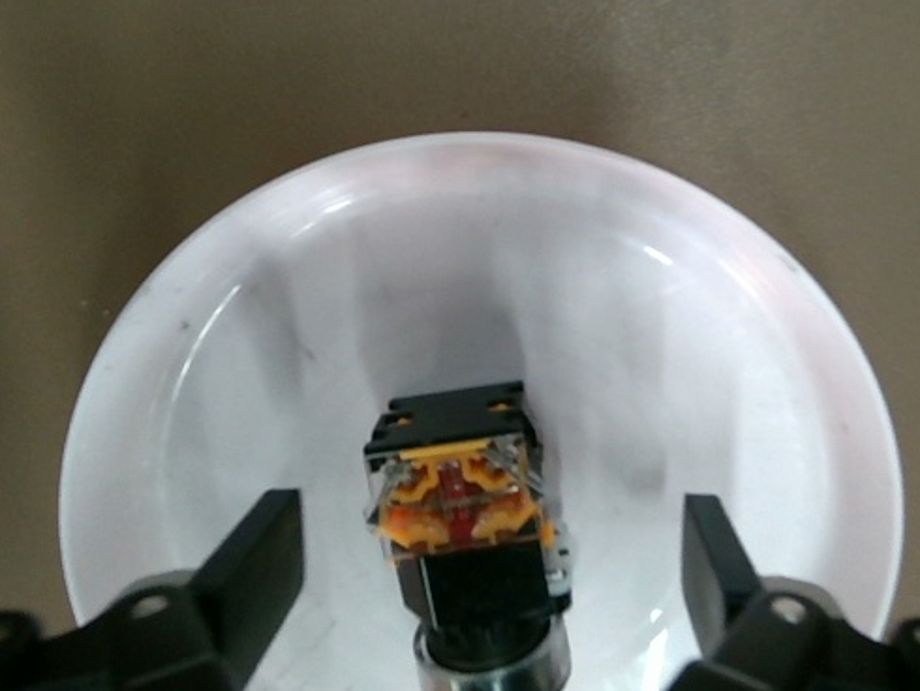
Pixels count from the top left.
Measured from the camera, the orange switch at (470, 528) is 0.15m away.
